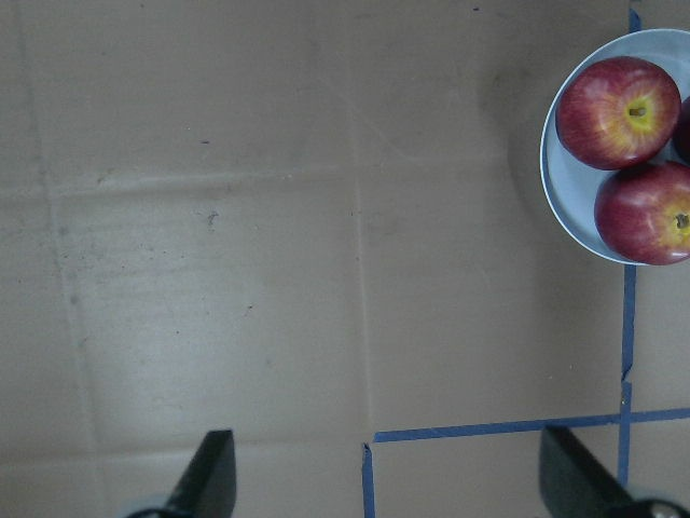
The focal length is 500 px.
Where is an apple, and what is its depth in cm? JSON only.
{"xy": [617, 112], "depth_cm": 33.9}
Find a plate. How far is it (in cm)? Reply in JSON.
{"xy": [571, 182], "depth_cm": 40.7}
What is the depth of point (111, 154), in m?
0.405
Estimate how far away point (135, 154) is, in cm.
40.5
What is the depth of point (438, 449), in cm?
45.5
